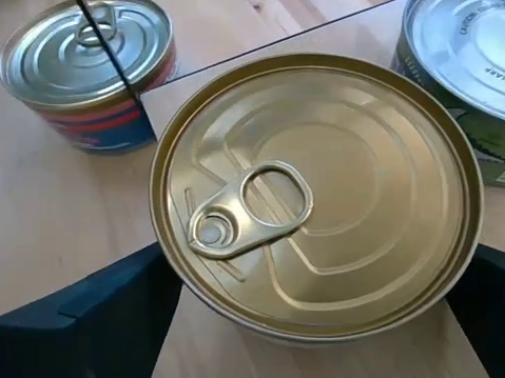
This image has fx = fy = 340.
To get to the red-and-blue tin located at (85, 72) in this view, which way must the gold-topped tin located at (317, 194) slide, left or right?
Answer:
Left.
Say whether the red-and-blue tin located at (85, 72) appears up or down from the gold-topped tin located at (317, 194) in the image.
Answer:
Up.
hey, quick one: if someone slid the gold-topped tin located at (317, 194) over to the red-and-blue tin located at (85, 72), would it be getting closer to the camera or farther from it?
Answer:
Farther.
